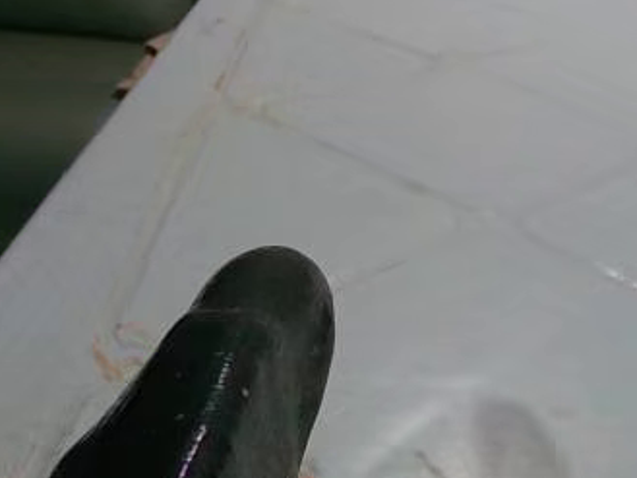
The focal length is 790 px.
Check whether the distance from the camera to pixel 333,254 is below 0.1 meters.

no

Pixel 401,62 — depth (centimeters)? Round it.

Maybe 36 centimeters.

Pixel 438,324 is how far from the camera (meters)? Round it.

That's 0.19 meters.

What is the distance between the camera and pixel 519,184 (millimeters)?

About 261 millimeters from the camera.

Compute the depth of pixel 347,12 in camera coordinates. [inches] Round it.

Close to 17 inches.

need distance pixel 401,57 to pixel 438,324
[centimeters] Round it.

Around 21 centimeters, point to point.

